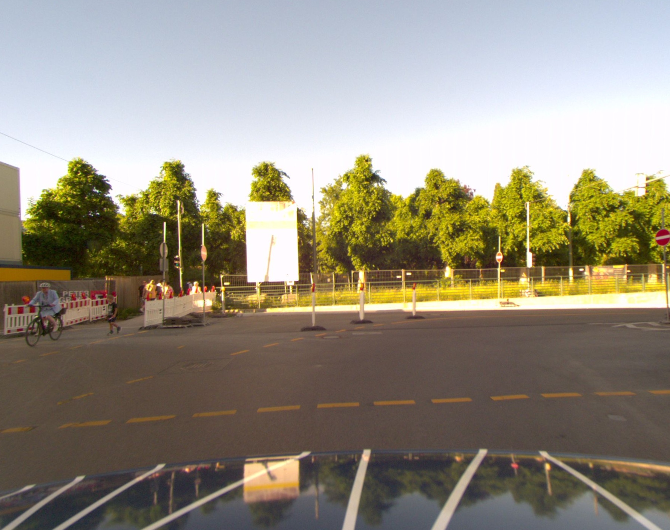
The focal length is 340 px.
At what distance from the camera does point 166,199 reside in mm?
25229

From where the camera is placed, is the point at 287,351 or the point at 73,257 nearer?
the point at 287,351

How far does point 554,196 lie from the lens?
5207 centimetres

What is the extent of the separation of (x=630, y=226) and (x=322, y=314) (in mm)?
27210

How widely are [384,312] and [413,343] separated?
30.4 feet

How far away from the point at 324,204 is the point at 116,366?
49.8m

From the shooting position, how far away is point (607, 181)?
28.3 meters

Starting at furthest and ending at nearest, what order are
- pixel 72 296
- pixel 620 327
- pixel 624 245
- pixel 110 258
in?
pixel 110 258 → pixel 624 245 → pixel 72 296 → pixel 620 327

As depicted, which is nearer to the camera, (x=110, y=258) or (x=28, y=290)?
(x=28, y=290)

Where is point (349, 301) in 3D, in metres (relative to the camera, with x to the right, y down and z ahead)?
(0.95, 2.10, 19.71)

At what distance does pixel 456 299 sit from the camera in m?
19.5

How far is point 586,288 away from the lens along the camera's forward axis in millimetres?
21085

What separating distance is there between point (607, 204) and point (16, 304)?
38233 millimetres

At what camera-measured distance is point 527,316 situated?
15.6 m

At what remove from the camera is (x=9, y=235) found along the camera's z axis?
21.8 m

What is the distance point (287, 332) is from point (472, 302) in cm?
1217

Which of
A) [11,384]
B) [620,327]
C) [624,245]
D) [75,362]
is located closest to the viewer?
[11,384]

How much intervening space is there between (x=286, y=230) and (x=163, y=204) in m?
9.82

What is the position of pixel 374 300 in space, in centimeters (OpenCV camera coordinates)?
(237, 204, 1932)

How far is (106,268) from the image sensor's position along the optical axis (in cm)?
4053

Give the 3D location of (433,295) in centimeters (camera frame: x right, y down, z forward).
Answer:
(580, 174, 1929)

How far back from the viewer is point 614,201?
2645 cm

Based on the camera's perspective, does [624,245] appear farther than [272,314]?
Yes
